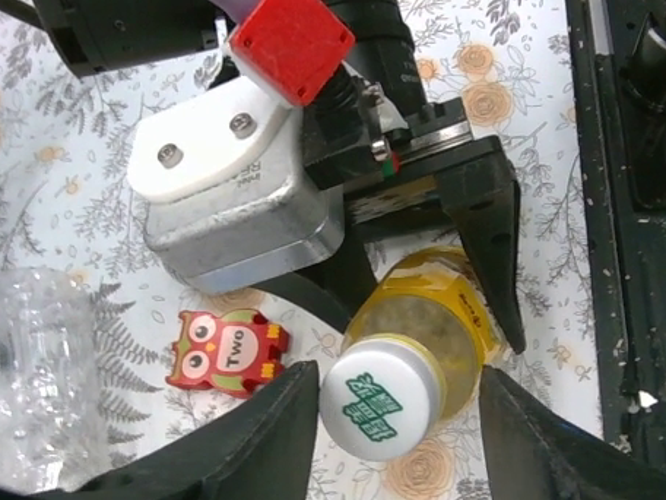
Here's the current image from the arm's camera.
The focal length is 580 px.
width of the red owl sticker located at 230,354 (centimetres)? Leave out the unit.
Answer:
6.7
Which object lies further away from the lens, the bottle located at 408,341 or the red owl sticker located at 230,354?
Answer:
red owl sticker
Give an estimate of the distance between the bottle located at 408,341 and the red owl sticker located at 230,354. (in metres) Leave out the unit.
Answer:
0.235
